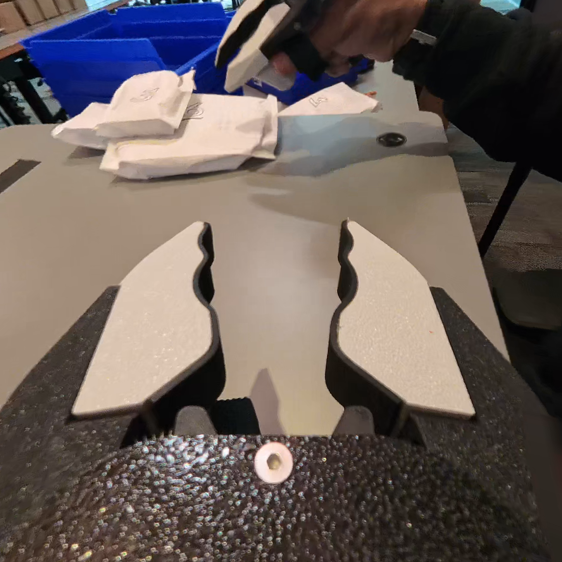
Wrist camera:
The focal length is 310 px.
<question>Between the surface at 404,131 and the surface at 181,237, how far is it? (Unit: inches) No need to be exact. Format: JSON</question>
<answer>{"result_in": 15}</answer>
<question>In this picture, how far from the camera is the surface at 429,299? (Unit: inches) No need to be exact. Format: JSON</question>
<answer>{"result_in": 3}</answer>
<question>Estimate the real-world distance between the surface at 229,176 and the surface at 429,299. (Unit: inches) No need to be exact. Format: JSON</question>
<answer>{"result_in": 13}</answer>
